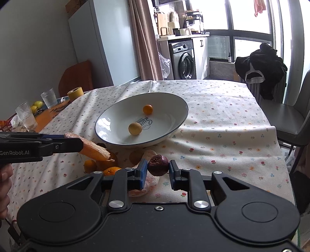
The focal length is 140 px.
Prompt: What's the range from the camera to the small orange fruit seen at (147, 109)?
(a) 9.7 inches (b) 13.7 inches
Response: b

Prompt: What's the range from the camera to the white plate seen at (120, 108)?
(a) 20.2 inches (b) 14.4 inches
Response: b

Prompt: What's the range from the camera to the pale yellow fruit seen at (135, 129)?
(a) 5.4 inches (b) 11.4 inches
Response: b

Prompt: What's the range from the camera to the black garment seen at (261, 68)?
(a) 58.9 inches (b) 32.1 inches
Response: b

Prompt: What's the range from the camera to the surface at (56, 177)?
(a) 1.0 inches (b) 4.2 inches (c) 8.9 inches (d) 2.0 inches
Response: c

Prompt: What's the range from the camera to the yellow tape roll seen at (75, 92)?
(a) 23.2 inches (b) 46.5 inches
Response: a

